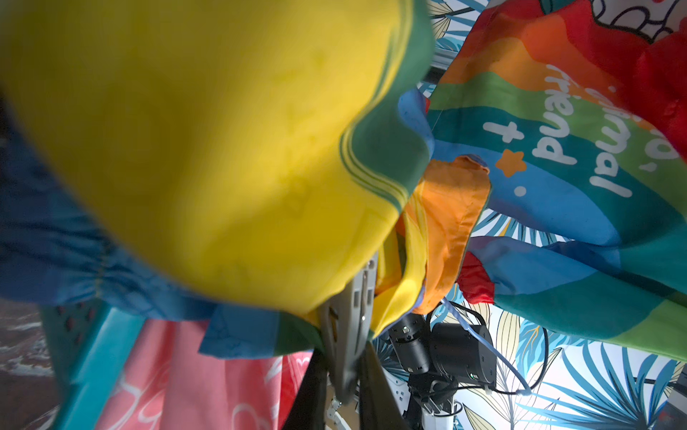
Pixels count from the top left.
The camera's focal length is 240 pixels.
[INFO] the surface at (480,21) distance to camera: 11 inches
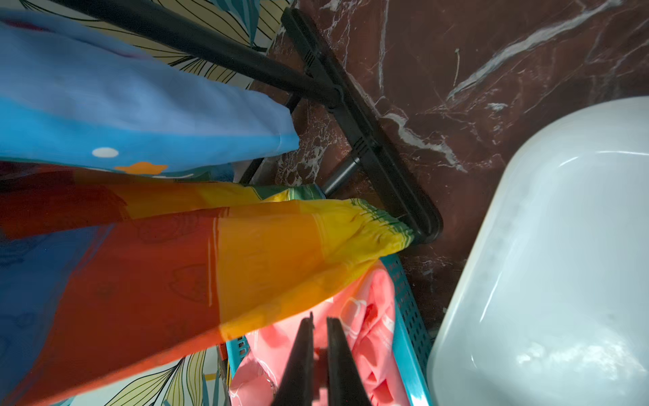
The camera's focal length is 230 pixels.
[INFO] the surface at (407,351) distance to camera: 8 inches
